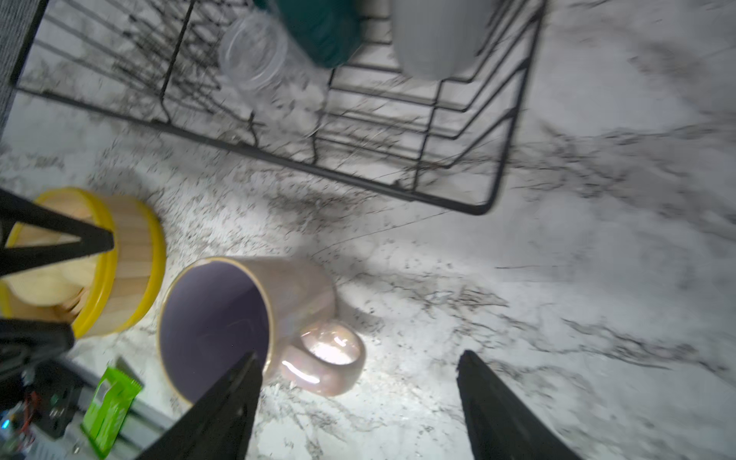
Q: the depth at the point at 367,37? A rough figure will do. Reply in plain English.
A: From where the picture was taken, the point at 367,37 is about 29 cm away.
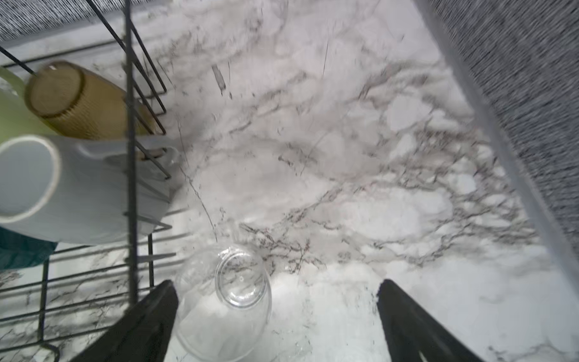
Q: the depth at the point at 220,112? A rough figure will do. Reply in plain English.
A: From where the picture was taken, the point at 220,112 is about 27 cm away.
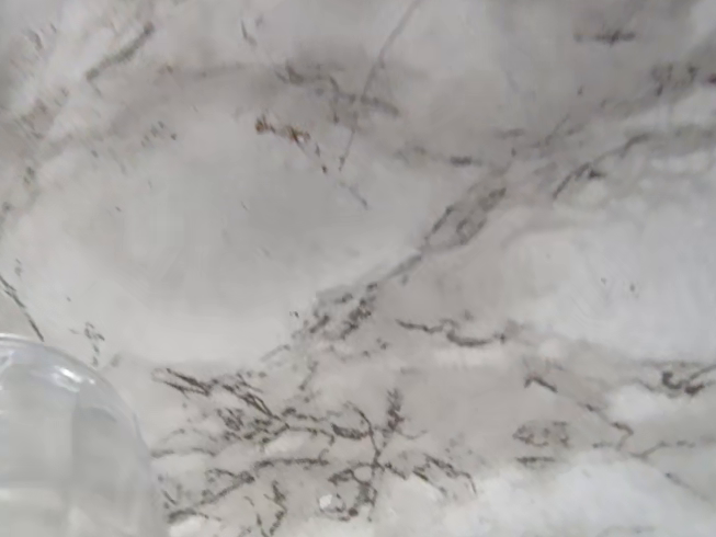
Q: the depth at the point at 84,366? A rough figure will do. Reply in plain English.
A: From where the picture was taken, the point at 84,366 is about 24 cm away.
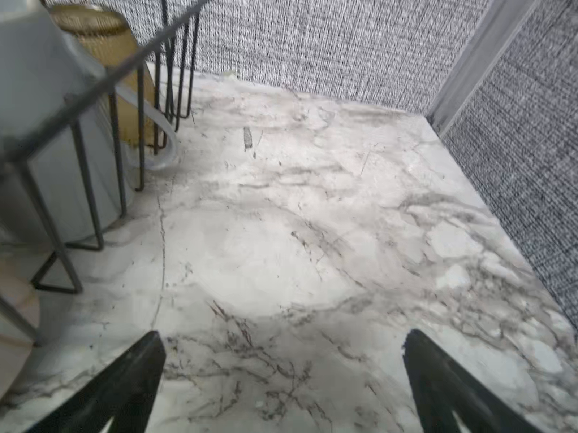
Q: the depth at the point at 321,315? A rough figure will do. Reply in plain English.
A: From where the picture was taken, the point at 321,315 is about 17 cm away.
